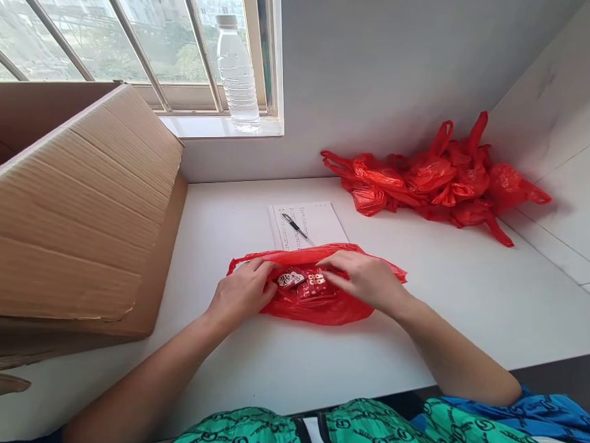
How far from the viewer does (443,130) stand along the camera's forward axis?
1.541 ft

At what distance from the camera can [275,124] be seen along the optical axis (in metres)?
0.548

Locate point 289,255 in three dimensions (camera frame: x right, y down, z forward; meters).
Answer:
(-0.009, 0.083, 0.397)

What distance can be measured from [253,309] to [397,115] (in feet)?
2.259

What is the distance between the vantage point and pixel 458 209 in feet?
1.641

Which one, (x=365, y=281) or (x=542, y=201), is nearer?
(x=365, y=281)

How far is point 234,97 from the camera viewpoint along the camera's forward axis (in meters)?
0.448

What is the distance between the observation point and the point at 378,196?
19.87 inches

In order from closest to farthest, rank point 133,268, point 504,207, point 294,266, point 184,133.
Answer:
point 133,268, point 294,266, point 504,207, point 184,133

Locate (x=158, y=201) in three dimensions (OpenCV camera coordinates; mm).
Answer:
(-200, -38, 327)

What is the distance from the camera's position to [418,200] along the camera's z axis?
0.500 meters

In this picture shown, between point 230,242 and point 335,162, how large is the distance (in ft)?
1.364

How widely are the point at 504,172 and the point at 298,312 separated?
0.560 metres

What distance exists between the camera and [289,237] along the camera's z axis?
46.3cm

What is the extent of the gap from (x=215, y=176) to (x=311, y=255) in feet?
1.533

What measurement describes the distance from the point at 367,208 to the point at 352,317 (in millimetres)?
320

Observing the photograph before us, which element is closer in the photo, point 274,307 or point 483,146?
point 274,307

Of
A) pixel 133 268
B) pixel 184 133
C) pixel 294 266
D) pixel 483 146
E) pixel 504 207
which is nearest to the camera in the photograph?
pixel 133 268

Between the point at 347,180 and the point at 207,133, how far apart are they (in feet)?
1.422

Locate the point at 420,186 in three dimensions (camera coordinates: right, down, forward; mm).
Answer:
(287, -105, 480)

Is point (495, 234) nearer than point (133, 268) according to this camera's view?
No

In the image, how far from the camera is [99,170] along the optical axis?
255 mm

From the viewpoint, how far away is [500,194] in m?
0.445
